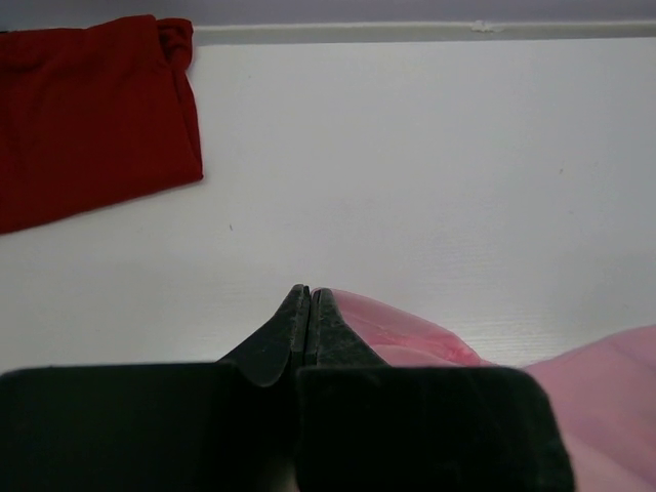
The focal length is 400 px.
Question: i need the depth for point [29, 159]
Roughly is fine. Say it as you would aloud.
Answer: Four hundred millimetres

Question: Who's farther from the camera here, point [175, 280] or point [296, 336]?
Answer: Point [175, 280]

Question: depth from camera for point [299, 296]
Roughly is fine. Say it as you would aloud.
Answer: One hundred thirty-one millimetres

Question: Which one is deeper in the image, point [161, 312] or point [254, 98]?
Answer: Point [254, 98]

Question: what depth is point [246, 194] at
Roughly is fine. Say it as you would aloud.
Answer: Four hundred nineteen millimetres

